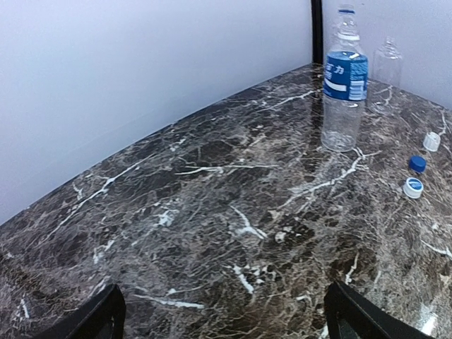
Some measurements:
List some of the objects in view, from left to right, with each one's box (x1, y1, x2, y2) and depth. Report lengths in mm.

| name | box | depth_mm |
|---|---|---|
| plastic bottle with blue label | [321, 5, 368, 152] | 288 |
| clear empty bottle | [367, 37, 403, 115] | 372 |
| white bottle cap | [403, 177, 424, 198] | 273 |
| blue bottle cap | [409, 155, 427, 173] | 309 |

